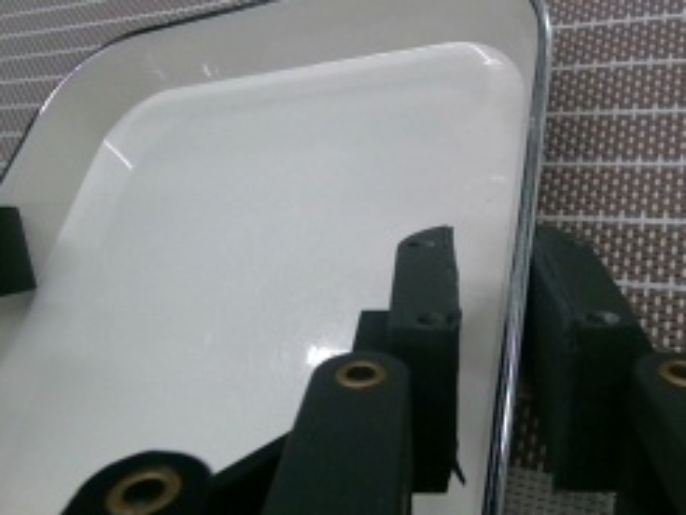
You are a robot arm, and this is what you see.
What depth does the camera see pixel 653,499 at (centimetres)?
6.2
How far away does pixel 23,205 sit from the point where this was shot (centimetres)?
18.3
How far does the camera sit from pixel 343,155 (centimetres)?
14.5
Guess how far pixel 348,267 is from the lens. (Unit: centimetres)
12.3
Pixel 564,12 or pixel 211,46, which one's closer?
pixel 564,12
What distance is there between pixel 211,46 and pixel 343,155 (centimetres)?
6.1
